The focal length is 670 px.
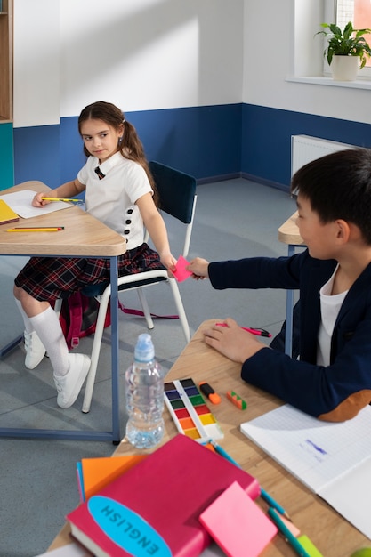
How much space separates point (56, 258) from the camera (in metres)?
2.32

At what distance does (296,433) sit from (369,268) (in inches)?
14.9

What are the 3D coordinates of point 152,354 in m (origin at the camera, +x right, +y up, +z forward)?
(-0.05, -0.12, 1.06)

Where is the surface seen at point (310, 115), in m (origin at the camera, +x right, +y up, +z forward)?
(0.93, 1.22, 4.96)

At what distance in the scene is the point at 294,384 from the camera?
45.4 inches

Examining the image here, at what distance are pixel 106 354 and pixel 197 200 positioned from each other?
2523 mm

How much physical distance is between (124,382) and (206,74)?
3465 mm

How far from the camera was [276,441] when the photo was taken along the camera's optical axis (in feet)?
3.43

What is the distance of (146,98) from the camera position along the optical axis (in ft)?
16.3

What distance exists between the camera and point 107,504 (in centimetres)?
86

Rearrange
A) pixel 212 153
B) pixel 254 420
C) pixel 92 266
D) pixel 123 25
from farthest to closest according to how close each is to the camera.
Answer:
pixel 212 153 > pixel 123 25 > pixel 92 266 > pixel 254 420

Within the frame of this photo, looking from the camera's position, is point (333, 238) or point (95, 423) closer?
point (333, 238)

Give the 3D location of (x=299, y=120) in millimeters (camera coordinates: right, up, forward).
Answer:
(866, 1200, 5066)

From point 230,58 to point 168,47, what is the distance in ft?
2.14

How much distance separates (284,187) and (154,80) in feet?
4.30

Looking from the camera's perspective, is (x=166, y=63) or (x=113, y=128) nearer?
(x=113, y=128)

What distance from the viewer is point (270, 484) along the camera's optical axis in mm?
957

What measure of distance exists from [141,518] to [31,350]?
1858 mm

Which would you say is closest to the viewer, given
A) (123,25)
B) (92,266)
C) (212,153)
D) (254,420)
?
(254,420)

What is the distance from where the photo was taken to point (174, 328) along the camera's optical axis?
3.00 meters

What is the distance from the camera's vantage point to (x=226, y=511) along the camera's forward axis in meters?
0.85

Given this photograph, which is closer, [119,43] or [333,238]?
[333,238]

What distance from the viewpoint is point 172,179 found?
2508 millimetres
